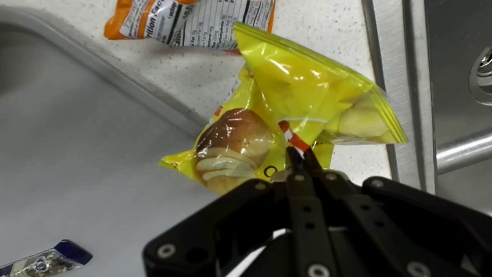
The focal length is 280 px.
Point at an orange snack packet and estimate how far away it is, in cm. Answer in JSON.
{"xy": [182, 22], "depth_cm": 17.5}
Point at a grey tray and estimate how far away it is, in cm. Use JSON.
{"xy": [89, 132], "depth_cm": 26.5}
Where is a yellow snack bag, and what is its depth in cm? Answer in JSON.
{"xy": [305, 104], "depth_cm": 14.9}
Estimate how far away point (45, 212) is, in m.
0.317
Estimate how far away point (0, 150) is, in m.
0.270
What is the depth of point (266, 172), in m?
0.177
